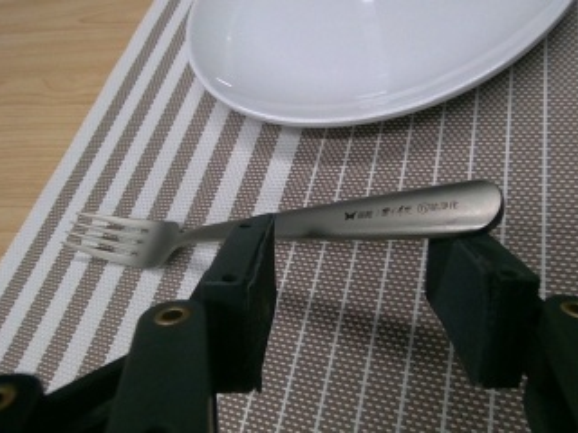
Q1. Measured from the camera, is the fork located at [318, 222] farther than the spot at pixel [215, 89]?
A1. no

Q2. Tell me how far into the scene the spot at pixel [443, 311] sits, measured from the camera. I need it in meters. Digits only.
A2. 0.085

Q3. I'd like to know the distance between the spot at pixel [398, 331] and the fork located at [318, 222]. I need it in meters. Digits only.
A3. 0.052

Q4. Is the spot at pixel [403, 31] less than 0.3m from the camera?
A4. yes

